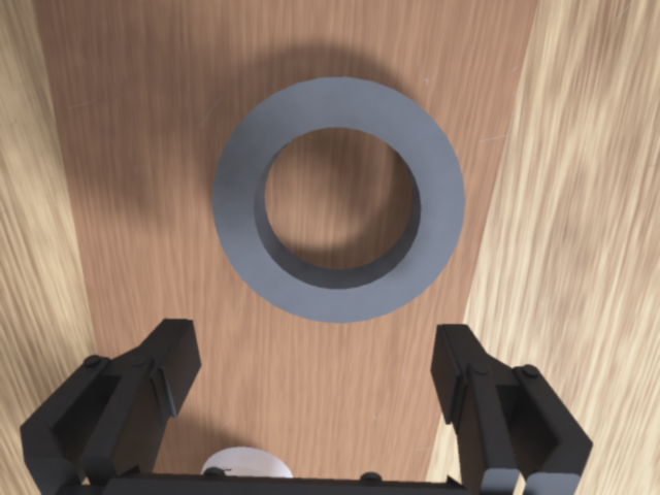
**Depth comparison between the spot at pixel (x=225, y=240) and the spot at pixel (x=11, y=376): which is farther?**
spot at pixel (x=11, y=376)

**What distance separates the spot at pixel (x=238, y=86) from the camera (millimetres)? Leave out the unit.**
175

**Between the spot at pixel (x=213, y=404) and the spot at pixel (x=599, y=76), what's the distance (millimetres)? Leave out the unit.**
277

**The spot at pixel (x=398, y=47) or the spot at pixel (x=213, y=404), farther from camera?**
spot at pixel (x=213, y=404)

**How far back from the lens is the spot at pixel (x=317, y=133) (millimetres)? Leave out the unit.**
181

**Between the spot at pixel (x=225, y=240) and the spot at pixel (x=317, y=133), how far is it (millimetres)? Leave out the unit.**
68

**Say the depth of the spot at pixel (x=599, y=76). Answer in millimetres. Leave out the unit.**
167

